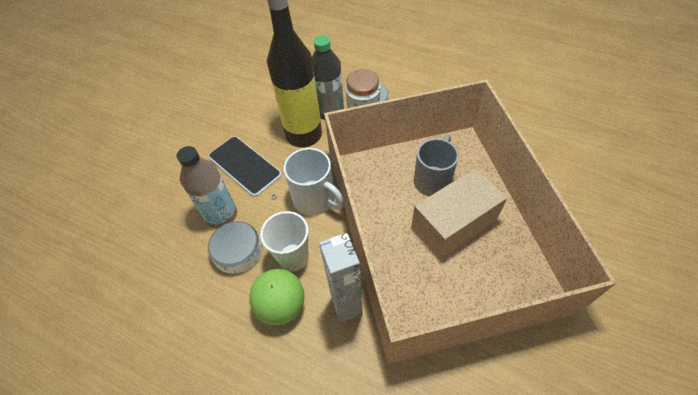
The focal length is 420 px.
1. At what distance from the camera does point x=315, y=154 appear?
It's 72.8 centimetres away.
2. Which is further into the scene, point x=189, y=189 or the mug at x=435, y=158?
The mug at x=435, y=158.
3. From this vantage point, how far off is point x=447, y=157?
Roughly 75.7 centimetres from the viewpoint.
